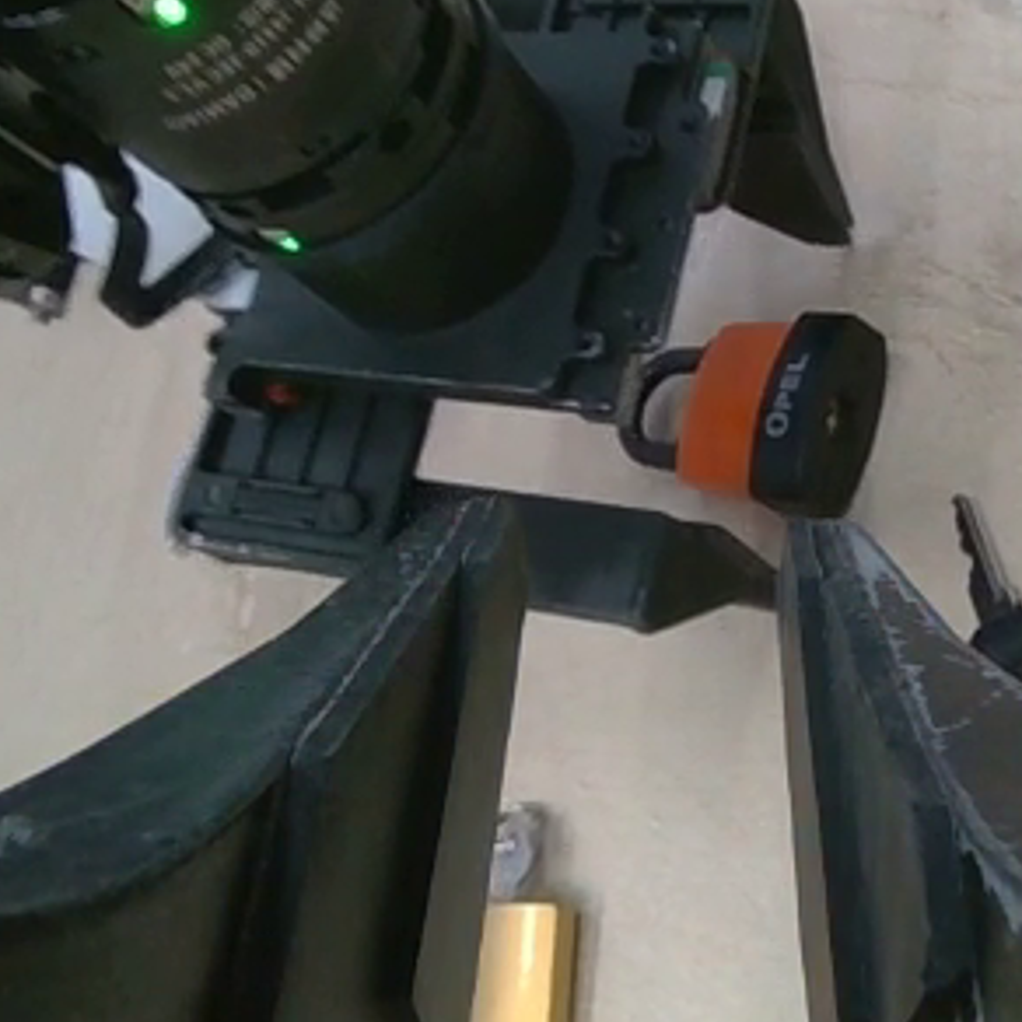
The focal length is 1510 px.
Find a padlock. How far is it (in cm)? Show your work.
Pixel: (792, 379)
Edge pixels: (728, 493), (779, 322)
Size in the image = sqrt((779 - 728)^2 + (493 - 322)^2) = 178 px
Physical size: about 4.2 cm
Distance from the camera = focal length * physical size / size in the image = 1510 * 4.2 / 178 = 35.6 cm
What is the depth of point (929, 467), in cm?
34.0
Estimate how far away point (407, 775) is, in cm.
10.7
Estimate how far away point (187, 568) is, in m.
0.48
